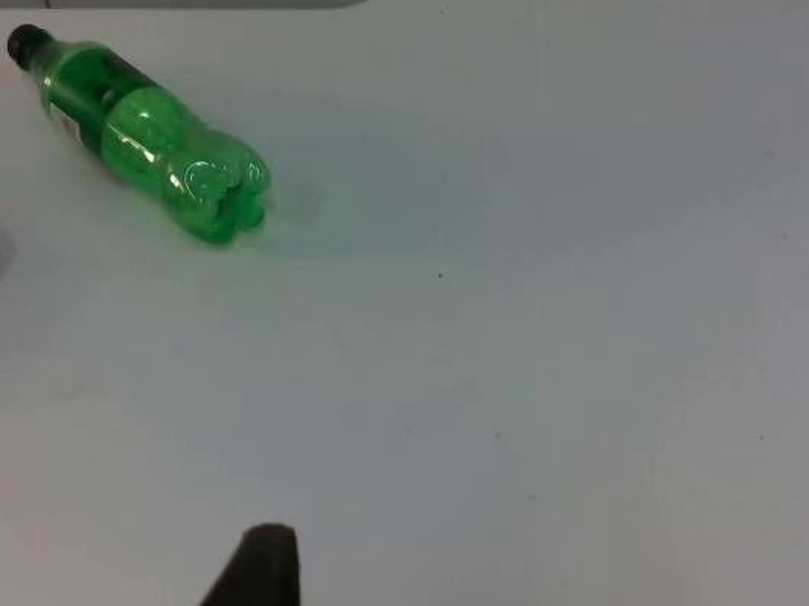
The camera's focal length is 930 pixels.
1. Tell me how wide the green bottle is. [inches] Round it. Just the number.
2
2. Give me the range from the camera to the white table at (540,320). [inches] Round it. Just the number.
20
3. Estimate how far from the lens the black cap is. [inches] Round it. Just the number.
25
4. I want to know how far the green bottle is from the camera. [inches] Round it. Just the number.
21
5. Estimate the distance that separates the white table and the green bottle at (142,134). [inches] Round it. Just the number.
10
